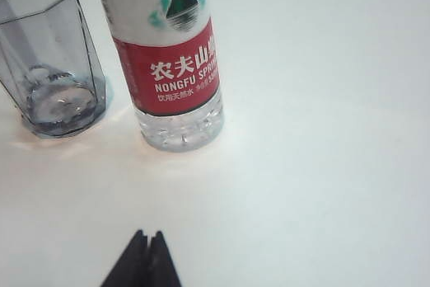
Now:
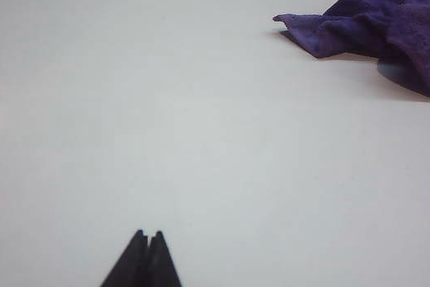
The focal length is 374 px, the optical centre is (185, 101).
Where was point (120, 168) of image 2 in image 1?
[427, 231]
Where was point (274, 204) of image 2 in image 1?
out of view
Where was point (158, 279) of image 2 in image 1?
on the gripper
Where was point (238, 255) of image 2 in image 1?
out of view
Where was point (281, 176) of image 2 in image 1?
out of view
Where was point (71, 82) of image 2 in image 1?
[323, 89]
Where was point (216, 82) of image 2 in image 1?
out of view
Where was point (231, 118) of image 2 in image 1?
out of view
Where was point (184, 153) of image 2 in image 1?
out of view
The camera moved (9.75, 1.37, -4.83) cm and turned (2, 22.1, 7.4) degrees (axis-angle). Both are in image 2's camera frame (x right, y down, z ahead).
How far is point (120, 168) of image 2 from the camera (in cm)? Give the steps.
In image 1: (427, 231)
Lens distortion: small
Without the rotation = (427, 231) rotated by (-2, -22.1, -7.4) degrees = (271, 206)
Parallax in x = 271 - 120 = 151 px
Pixels from centre = 271 - 185 = 86 px
Depth = (focal length × move right - pixels from centre × move ahead) / parallax = (374 × 9.75 - 86 × (-4.83)) / 151 = (3646.5 - (-415.38)) / 151 = 4061.88 / 151 = 26.9 cm
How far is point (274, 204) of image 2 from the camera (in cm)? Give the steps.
In image 1: out of view, so can't triangulate
Depth ≈ 24.4 cm
